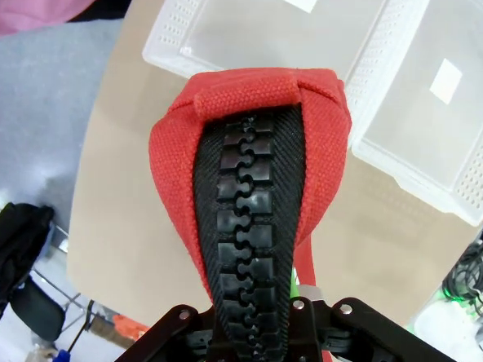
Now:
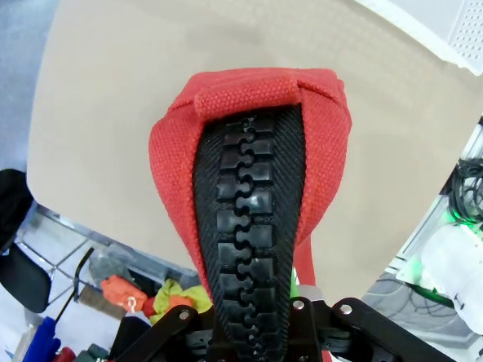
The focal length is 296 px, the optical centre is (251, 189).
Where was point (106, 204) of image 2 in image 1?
[144, 301]
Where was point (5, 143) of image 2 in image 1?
[19, 175]
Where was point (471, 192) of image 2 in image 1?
[463, 273]
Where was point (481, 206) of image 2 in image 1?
[471, 285]
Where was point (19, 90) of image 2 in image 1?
[33, 126]
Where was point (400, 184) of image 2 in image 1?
[396, 293]
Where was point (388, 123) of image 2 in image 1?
[392, 251]
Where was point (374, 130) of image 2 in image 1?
[379, 256]
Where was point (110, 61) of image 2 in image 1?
[148, 194]
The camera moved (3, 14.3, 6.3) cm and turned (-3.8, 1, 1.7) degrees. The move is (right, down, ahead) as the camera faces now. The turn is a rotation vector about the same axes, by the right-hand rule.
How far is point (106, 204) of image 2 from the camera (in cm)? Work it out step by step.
Match in image 1: (144, 301)
Lens distortion: too large to triangulate
Depth by eye ≈ 39.6 cm
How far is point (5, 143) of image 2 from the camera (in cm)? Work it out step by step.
Match in image 1: (19, 175)
Lens distortion: too large to triangulate
Depth by eye ≈ 130.4 cm
